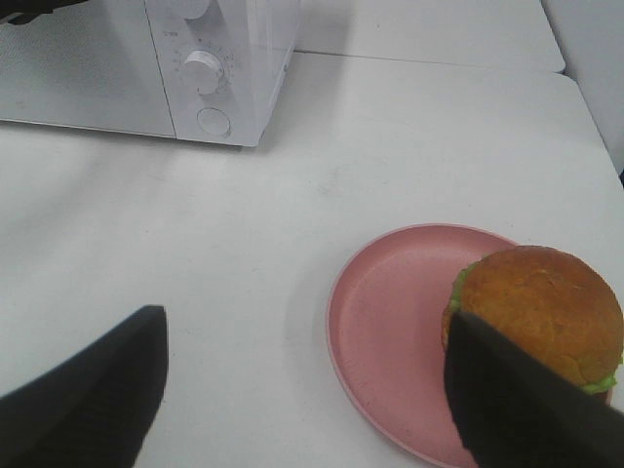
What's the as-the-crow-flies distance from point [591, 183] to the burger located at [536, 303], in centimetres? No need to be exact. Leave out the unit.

28

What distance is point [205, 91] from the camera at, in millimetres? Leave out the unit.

469

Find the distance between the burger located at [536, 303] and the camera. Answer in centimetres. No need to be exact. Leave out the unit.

30

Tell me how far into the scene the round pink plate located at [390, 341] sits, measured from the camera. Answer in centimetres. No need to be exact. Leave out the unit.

38

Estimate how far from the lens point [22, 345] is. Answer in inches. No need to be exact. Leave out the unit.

15

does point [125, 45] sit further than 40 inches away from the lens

no

